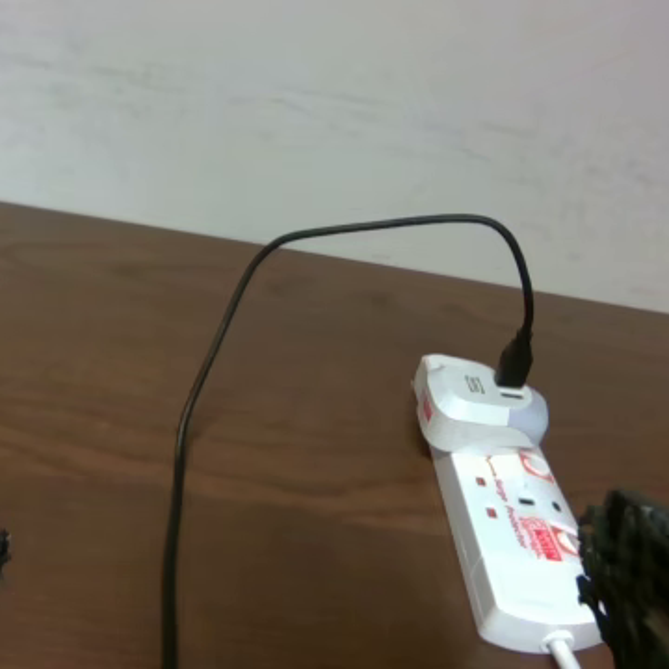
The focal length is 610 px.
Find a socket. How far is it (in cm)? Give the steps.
Position in the image: (506, 526)
Edge pixels: (449, 524), (561, 496)
Apparent size = √((561 − 449)² + (524 − 496)²) = 115 px
Physical size ≈ 6.0 cm
Distance = focal length × physical size / apparent size = 610 × 6.0 / 115 = 31.8 cm
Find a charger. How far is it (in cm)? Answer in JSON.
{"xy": [194, 398], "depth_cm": 37.3}
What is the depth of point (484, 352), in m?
0.483
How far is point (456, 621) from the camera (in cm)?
27.2
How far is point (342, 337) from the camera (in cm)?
47.5
